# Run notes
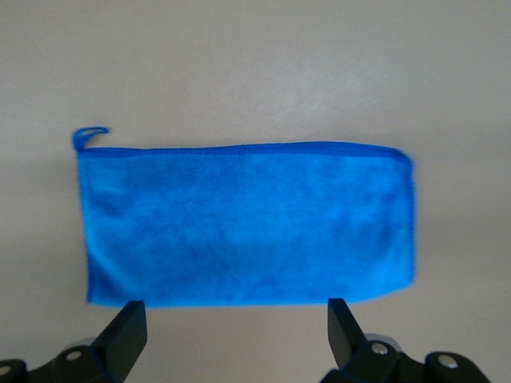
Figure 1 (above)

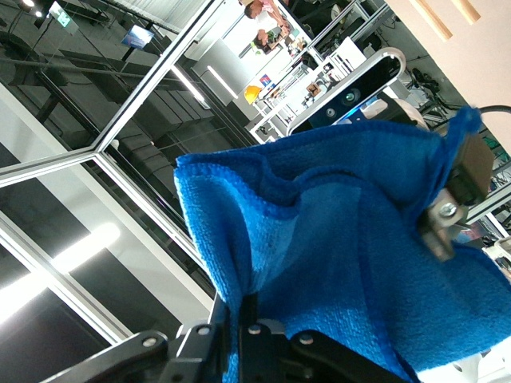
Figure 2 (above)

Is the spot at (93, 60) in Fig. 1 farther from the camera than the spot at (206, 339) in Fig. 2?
Yep.
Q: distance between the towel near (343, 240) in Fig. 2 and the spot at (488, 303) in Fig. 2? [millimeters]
Approx. 82 mm.
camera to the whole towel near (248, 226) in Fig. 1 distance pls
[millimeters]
Approx. 263 mm.
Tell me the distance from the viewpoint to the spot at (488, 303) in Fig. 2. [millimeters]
Approx. 156 mm.
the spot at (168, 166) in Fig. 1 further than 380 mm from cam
Nope.
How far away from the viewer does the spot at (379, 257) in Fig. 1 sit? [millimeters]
Approx. 275 mm.
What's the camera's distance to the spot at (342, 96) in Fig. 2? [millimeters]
Approx. 273 mm.
